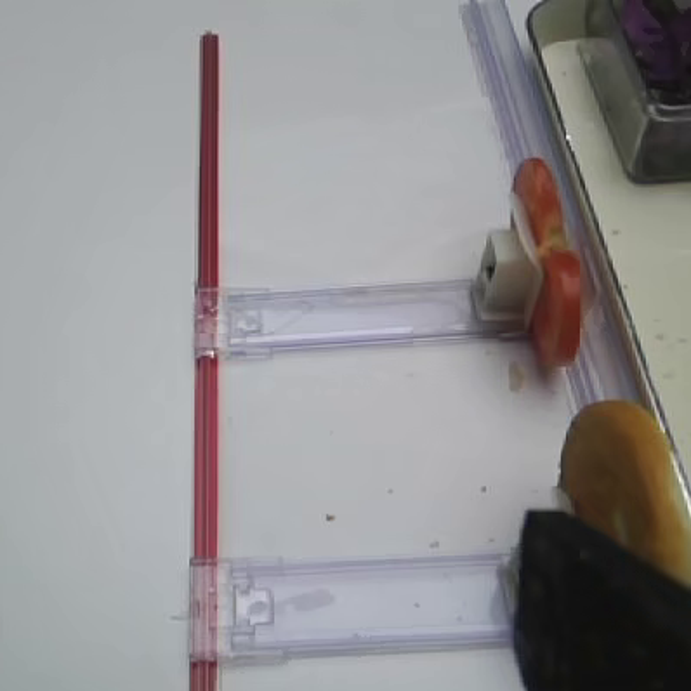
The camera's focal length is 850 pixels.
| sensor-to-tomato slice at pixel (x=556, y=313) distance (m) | 0.338 |
